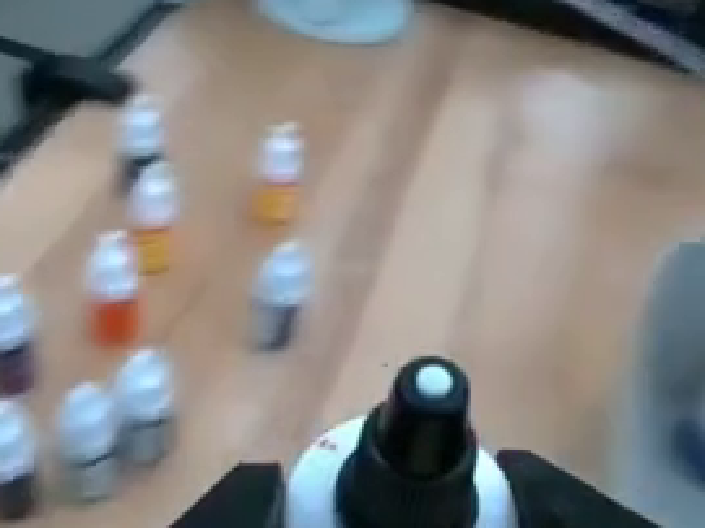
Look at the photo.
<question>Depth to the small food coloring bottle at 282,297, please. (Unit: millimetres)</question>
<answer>333 mm.</answer>
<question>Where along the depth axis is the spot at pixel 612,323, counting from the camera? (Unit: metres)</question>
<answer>0.40 m.</answer>
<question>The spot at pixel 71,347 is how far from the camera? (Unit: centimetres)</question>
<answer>33 cm.</answer>
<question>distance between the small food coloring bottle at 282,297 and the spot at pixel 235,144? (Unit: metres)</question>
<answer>0.15 m.</answer>
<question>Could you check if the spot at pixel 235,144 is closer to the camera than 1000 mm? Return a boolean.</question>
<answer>True</answer>
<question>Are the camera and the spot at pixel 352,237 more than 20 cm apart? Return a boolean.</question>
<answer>True</answer>
